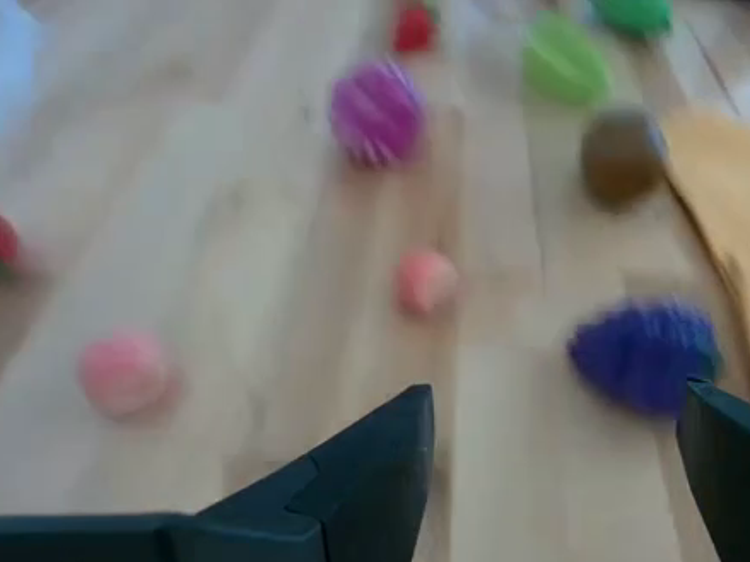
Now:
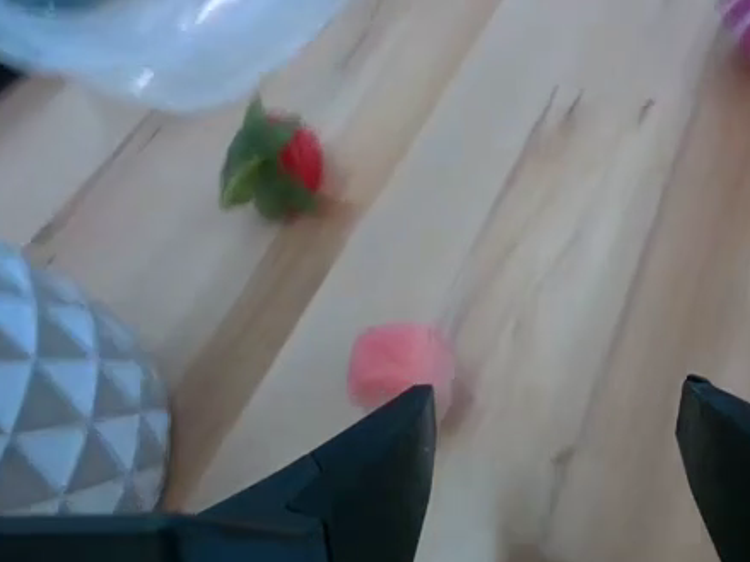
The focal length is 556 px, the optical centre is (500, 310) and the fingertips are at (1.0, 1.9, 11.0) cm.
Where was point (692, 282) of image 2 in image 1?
[333, 283]
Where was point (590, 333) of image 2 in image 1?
[270, 322]
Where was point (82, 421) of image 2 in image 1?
out of view
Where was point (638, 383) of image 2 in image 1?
[306, 344]
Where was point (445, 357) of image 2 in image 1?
[163, 353]
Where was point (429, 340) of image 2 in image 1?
[147, 339]
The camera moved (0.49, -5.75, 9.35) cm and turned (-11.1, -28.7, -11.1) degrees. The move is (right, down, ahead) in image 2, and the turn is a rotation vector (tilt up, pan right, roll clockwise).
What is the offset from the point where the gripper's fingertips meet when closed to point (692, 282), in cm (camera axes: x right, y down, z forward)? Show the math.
Same point in image 1: (333, 283)
Lens distortion: small
With the camera's turn undone = (333, 283) rotated by (11.1, 28.7, 11.1) degrees = (636, 168)
Parallax in y = 168 - 282 = -114 px
Pixels from centre = 168 - 310 = -142 px
Depth = (focal length · move down - pixels from centre · move ahead) / parallax = (556 · (-5.75) - (-142) · 9.35) / (-114) = (-3197 - (-1327.7)) / (-114) = -1869.3 / (-114) = 16.4 cm
Right of the camera = (x - centre x) · depth / focal length = (692 - 500) · 16.4 / 556 = 5.7 cm
Down from the camera = (y - centre y) · depth / focal length = (282 - 310) · 16.4 / 556 = -0.8 cm
From the fingertips = (right, down, depth) - fingertips = (5.7, -0.8, 16.4) - (1.0, 1.9, 11.0) = (4.7, -2.7, 5.4) cm
Between the fingers? no
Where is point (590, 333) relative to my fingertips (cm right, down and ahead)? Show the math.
Same point in image 1: (270, 322)
Lens distortion: small
With the camera's turn undone = (270, 322) rotated by (11.1, 28.7, 11.1) degrees = (571, 199)
Parallax in y = 199 - 333 = -134 px
Pixels from centre = 199 - 310 = -111 px
Depth = (focal length · move down - pixels from centre · move ahead) / parallax = (556 · (-5.75) - (-111) · 9.35) / (-134) = (-3197 - (-1037.85)) / (-134) = -2159.15 / (-134) = 16.1 cm
Right of the camera = (x - centre x) · depth / focal length = (590 - 500) · 16.1 / 556 = 2.6 cm
Down from the camera = (y - centre y) · depth / focal length = (333 - 310) · 16.1 / 556 = 0.7 cm
From the fingertips = (right, down, depth) - fingertips = (2.6, 0.7, 16.1) - (1.0, 1.9, 11.0) = (1.6, -1.2, 5.1) cm
Between the fingers? no
